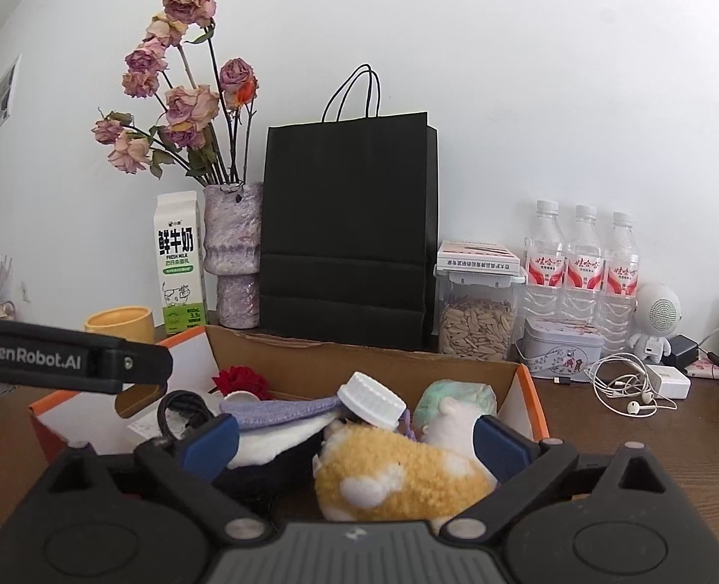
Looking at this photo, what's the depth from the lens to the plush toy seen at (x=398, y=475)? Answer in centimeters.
16.8
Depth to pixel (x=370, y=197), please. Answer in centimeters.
49.5
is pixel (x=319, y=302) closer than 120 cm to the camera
yes
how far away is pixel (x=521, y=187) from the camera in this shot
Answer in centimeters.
52.3
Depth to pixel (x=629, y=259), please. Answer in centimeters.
44.3
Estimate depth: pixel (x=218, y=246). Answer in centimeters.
57.0
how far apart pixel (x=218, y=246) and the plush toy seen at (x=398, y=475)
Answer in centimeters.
49.7
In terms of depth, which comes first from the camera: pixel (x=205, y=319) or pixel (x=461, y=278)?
pixel (x=461, y=278)
